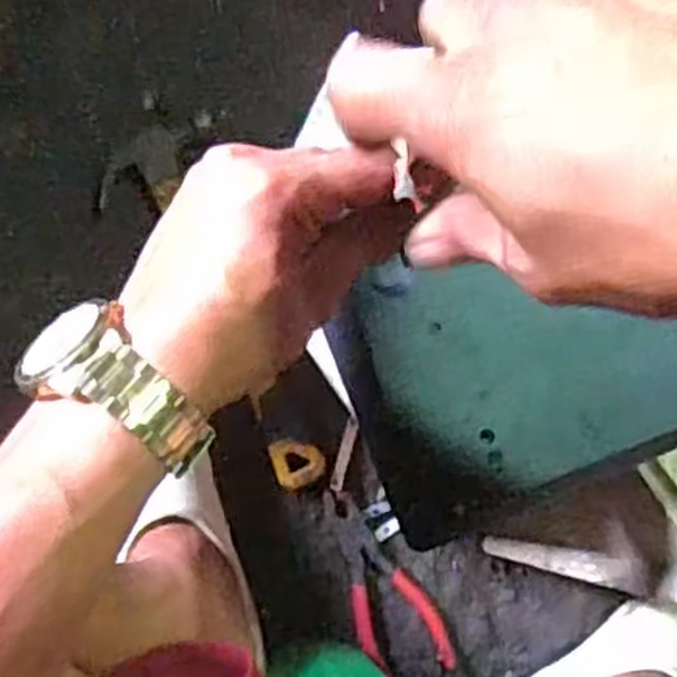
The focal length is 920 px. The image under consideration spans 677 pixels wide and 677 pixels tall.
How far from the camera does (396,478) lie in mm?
430

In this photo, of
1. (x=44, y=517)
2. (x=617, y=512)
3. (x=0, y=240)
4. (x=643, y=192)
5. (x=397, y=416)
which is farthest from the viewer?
(x=0, y=240)

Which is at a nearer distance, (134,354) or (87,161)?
(134,354)

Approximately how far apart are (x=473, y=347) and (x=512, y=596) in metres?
0.341

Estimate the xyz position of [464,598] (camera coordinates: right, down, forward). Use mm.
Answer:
(93, 191, 688)

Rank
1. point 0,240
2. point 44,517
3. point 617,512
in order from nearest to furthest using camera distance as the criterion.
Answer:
point 44,517 < point 617,512 < point 0,240

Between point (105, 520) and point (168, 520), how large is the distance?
0.886ft

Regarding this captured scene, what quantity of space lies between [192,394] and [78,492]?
50mm

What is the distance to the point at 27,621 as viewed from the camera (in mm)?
285

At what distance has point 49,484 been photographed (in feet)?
0.980

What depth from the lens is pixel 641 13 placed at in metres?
0.194

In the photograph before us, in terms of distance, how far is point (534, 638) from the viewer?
70.1 centimetres

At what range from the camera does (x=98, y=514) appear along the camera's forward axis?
0.304 m

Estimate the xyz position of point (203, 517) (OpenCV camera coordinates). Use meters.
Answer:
(-0.088, 0.116, 0.603)

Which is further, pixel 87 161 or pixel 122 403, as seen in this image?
pixel 87 161

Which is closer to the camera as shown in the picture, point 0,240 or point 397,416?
point 397,416

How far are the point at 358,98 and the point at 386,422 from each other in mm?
216

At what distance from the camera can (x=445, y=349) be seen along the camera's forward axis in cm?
42.4

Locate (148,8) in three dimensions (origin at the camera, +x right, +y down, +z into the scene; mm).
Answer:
(-144, -249, 685)

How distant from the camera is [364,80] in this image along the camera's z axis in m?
0.237

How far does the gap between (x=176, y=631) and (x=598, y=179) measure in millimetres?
425

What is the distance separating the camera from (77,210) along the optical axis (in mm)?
680
